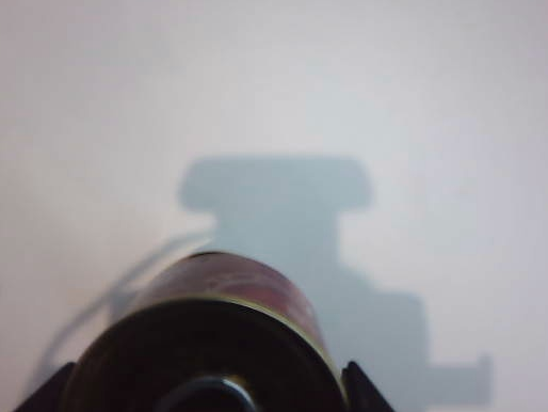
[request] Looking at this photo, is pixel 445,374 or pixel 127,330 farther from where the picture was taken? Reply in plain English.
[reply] Pixel 445,374 lies farther out.
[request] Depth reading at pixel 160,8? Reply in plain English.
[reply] Close to 244 millimeters.
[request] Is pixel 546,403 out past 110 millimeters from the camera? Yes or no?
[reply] yes
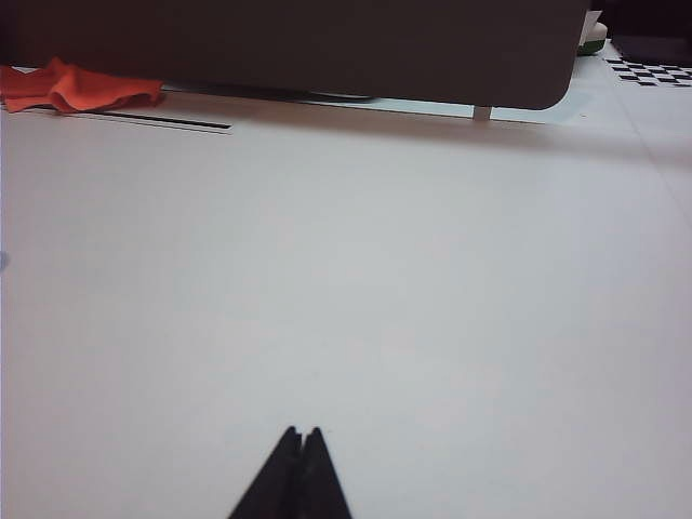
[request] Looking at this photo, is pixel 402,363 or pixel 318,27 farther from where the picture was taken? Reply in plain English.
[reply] Pixel 318,27 lies farther out.
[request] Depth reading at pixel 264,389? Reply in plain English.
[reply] Close to 282 millimeters.
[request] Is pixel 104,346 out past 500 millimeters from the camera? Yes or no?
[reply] no
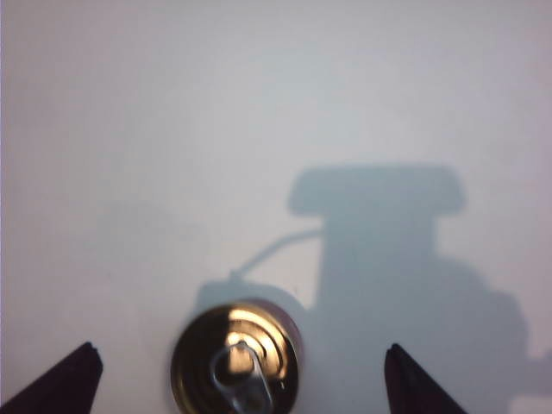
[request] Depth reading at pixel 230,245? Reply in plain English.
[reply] Close to 210 millimeters.
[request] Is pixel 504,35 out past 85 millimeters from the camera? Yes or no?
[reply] yes
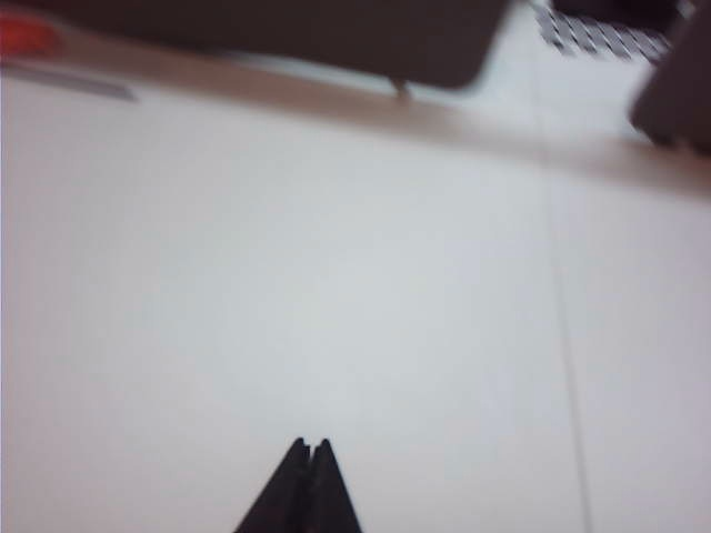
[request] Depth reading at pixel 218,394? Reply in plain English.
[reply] Close to 376 millimeters.
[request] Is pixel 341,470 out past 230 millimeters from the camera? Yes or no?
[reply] yes
